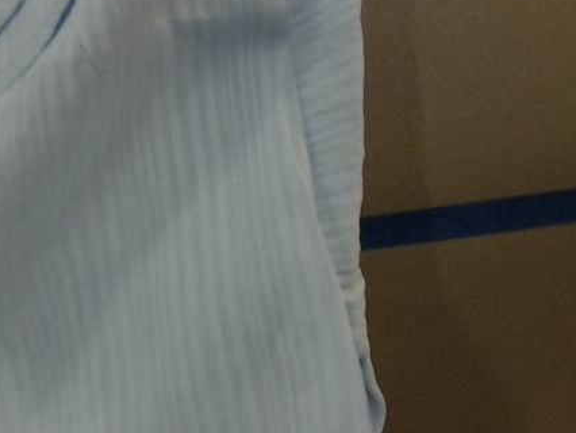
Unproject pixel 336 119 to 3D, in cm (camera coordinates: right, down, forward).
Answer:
(1.3, -2.7, 17.2)

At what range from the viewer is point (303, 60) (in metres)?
0.17

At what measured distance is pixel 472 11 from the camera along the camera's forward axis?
18.3cm

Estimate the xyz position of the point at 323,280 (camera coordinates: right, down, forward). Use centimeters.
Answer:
(1.0, 1.7, 17.2)

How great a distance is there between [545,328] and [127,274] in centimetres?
12.2

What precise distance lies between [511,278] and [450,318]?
0.069ft

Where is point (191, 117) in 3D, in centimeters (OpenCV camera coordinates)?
(-2.8, -2.9, 18.1)

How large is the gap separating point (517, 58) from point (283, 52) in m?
0.07

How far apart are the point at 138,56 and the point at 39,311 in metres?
0.08

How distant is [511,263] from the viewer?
182mm

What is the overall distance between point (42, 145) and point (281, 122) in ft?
0.23

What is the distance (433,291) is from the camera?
184 millimetres

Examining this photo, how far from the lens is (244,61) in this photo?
6.98 inches

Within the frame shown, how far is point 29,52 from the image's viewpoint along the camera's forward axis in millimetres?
187

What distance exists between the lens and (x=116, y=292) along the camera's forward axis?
185 millimetres

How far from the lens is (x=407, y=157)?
7.25 inches

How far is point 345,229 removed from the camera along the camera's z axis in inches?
6.68

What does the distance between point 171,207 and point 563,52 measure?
0.403 ft
